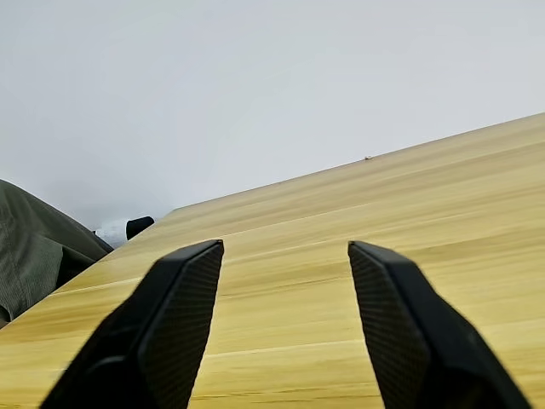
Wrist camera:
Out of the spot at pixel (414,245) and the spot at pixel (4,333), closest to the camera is the spot at pixel (414,245).
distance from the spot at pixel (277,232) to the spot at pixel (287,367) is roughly 271 mm
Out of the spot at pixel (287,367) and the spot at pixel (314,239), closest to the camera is the spot at pixel (287,367).
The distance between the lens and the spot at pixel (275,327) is 267 mm.
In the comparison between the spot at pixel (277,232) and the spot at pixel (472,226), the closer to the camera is the spot at pixel (472,226).
